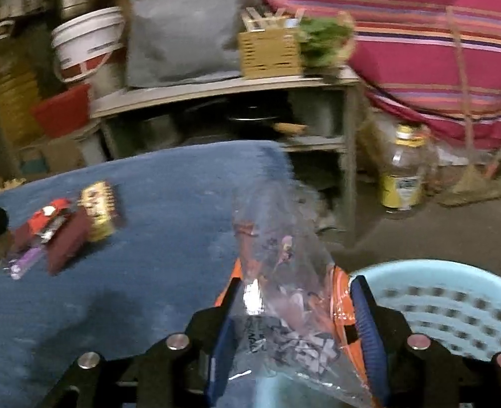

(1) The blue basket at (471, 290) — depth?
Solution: 216 mm
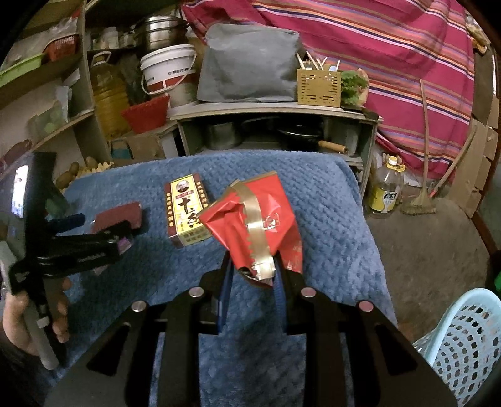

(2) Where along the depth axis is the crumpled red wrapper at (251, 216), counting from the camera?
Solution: 120 mm
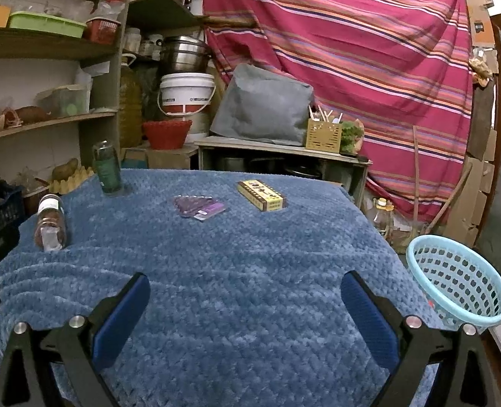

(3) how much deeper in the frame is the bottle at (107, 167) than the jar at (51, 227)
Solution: 179 mm
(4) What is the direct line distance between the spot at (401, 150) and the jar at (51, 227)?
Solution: 1642 mm
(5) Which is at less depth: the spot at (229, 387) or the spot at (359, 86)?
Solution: The spot at (229, 387)
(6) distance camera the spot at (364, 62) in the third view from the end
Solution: 1021 mm
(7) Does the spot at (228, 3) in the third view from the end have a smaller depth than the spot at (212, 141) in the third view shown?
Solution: Yes
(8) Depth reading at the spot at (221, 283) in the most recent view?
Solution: 257 mm
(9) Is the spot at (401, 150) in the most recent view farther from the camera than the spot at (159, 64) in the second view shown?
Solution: Yes
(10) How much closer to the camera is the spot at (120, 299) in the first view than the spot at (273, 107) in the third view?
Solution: 690 mm
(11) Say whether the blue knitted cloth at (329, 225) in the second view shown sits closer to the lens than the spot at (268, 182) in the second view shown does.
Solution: No
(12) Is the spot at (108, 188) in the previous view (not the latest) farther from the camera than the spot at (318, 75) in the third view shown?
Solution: No
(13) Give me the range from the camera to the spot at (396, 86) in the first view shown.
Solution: 1046 mm
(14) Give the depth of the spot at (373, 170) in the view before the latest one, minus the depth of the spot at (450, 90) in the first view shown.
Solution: -147 mm
